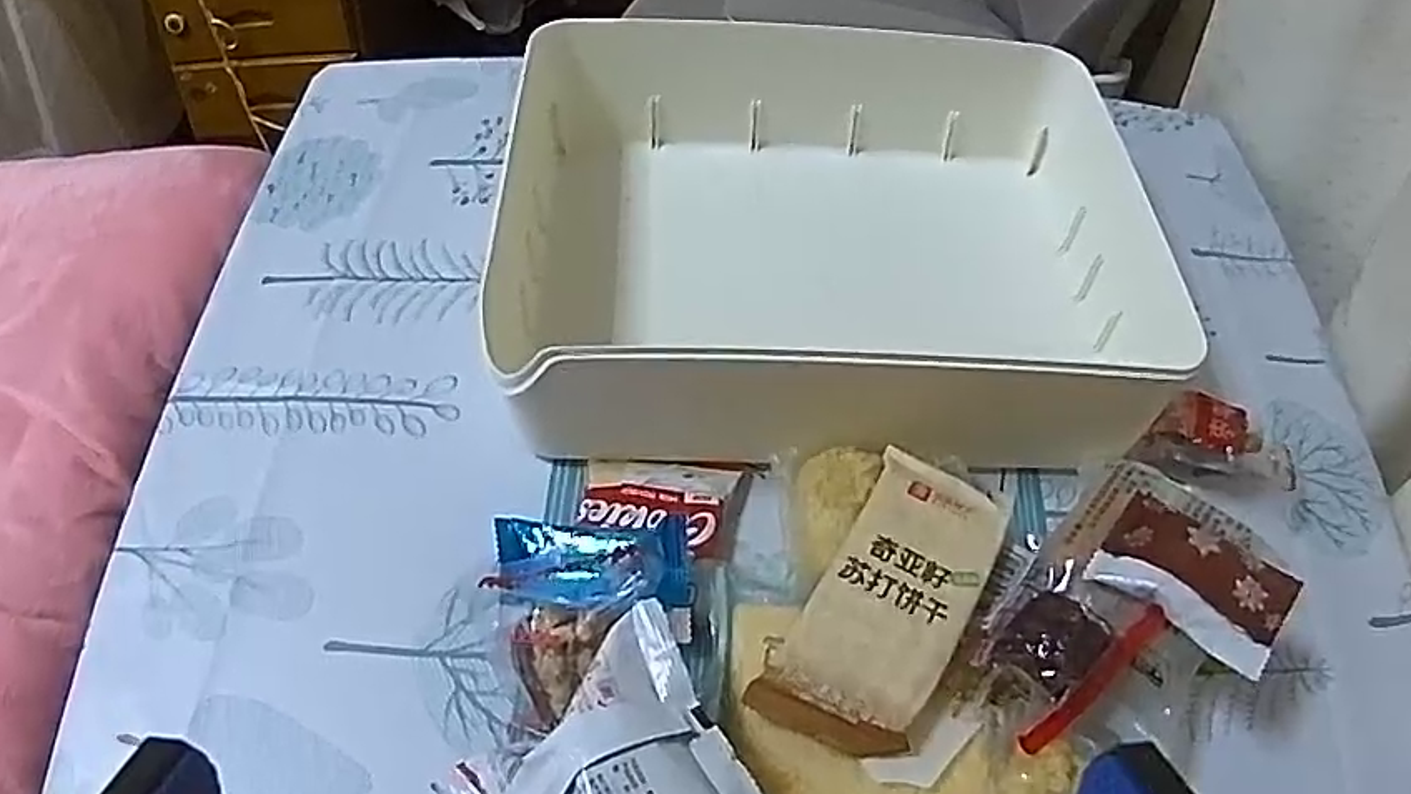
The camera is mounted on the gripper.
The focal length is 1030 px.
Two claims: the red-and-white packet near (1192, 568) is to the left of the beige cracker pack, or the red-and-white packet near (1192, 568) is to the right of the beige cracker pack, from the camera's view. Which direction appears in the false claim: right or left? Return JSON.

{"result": "left"}

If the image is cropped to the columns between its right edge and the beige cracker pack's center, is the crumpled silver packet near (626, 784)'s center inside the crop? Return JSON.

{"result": "no"}

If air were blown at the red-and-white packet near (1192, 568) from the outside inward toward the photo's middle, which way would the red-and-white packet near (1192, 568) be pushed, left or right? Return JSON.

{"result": "left"}

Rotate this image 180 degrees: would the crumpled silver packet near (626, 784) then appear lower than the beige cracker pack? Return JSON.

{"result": "no"}

